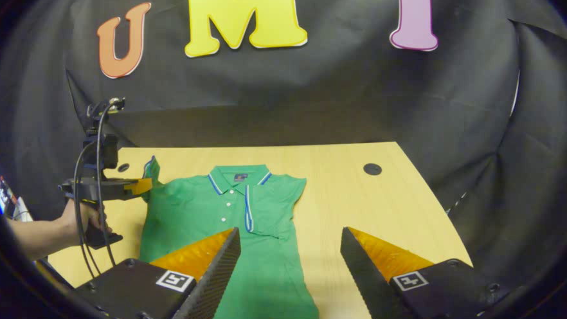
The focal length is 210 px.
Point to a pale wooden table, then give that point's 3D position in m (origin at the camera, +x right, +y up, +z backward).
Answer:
(367, 201), at (0.197, -0.117, -0.453)

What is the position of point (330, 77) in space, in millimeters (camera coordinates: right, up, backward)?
(125, 245, -495)

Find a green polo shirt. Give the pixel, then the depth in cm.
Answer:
[260,274], 31.1 cm

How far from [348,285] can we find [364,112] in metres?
0.52

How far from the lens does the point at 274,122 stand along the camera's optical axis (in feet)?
2.01

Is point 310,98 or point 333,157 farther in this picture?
point 333,157

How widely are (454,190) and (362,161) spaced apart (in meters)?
0.47

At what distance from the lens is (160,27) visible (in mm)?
408

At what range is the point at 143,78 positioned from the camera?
51.3 cm

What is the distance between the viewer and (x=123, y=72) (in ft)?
1.62

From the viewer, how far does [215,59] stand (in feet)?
1.57

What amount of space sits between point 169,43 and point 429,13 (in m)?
0.74

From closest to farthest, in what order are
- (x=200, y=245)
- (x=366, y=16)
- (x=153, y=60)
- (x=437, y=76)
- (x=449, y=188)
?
1. (x=200, y=245)
2. (x=366, y=16)
3. (x=437, y=76)
4. (x=153, y=60)
5. (x=449, y=188)

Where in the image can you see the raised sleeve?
(153,170)

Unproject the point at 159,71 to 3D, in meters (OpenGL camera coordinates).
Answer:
(-0.390, 0.299, -0.499)

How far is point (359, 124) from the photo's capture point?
2.003 feet

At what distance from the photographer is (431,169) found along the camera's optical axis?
60.5cm

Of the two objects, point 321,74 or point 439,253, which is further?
point 321,74

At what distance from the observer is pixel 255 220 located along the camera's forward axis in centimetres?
42.1

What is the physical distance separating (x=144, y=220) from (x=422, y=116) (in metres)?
0.86

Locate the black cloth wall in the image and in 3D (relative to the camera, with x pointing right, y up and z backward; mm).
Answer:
[328, 92], at (123, 208, -528)
